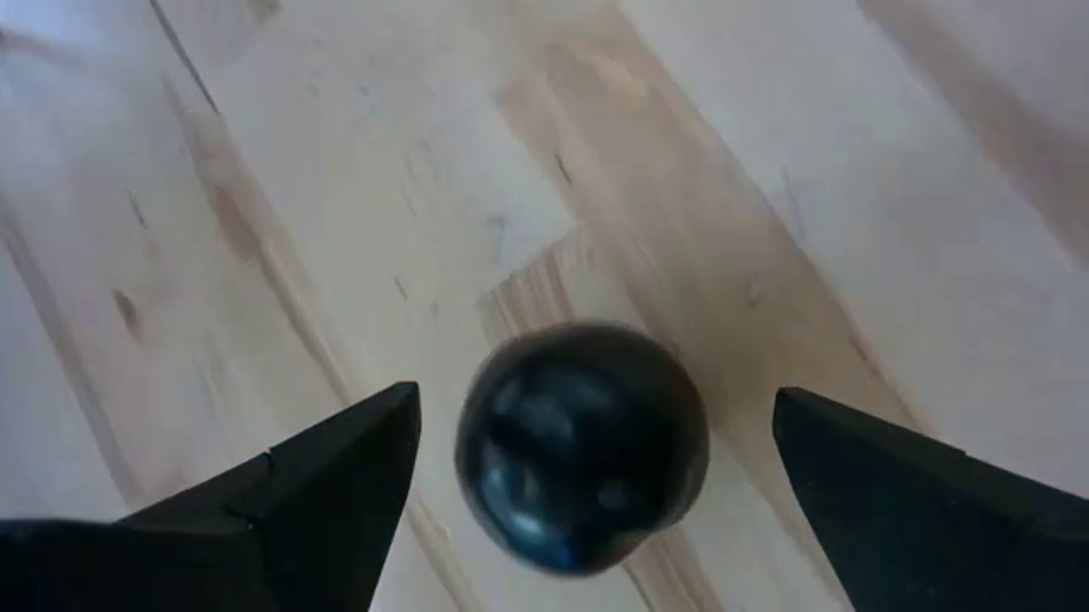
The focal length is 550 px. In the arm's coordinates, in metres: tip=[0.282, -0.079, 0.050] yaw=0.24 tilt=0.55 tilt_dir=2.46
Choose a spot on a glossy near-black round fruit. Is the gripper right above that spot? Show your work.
Glossy near-black round fruit: pixel (581, 453)
Spot straight below the gripper: (602, 406)
Gap right in the picture ≈ -0.004 m
Gap up in the picture ≈ -0.008 m
Picture right, in the arm's axes = (cos(yaw), sin(yaw)) = (cos(0.24), sin(0.24)) = (0.971, 0.238)
Picture up, in the arm's axes = (-sin(yaw), cos(yaw)) = (-0.238, 0.971)
Move = gap right × picture right + gap up × picture up = -0.004 × (0.971, 0.238) + (-0.008) × (-0.238, 0.971) = (-0.002, -0.009) m
Goal = tip + move = (0.282, -0.079) + (-0.002, -0.009) = (0.280, -0.088) m
Distance to move = √((-0.002)² + (-0.009)²) = 0.009 m
Lined up (within 0.02 m)? 0.009 < 0.02, so yes
